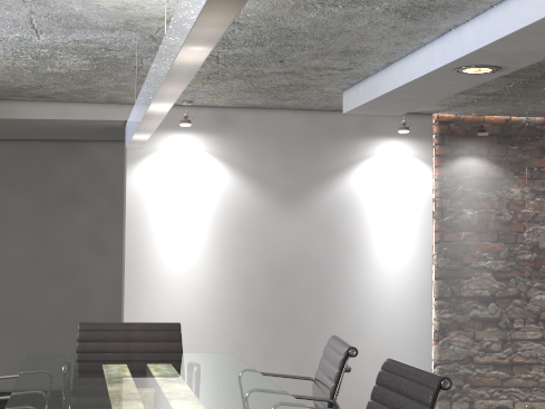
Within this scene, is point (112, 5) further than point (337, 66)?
No

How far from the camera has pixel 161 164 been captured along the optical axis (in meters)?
6.73

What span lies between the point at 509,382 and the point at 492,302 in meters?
0.52

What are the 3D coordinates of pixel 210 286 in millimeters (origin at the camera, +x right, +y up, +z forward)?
(-429, -565, 6764)

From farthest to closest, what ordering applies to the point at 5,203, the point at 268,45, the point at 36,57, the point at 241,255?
the point at 5,203 > the point at 241,255 > the point at 36,57 > the point at 268,45

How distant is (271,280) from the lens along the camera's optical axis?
22.5 feet

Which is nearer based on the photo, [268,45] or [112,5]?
[112,5]

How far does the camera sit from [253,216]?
684 centimetres

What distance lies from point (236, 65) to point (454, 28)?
133 centimetres

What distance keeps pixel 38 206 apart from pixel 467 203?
3449 mm

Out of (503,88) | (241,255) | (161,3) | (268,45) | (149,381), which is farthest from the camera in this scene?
(241,255)

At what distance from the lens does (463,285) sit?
21.4 ft

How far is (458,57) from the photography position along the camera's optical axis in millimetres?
4287

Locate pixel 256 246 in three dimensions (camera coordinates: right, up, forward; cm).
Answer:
(-11, -29, 684)

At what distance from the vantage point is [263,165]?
687 centimetres

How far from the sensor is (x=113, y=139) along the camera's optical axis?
7.97 metres

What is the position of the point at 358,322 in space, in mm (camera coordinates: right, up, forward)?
(599, -828, 6960)

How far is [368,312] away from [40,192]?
9.29ft

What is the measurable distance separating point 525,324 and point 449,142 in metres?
1.62

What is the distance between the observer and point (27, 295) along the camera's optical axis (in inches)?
309

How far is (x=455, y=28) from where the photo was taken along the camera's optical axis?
4.33 m

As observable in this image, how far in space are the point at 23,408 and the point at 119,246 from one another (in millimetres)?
5141
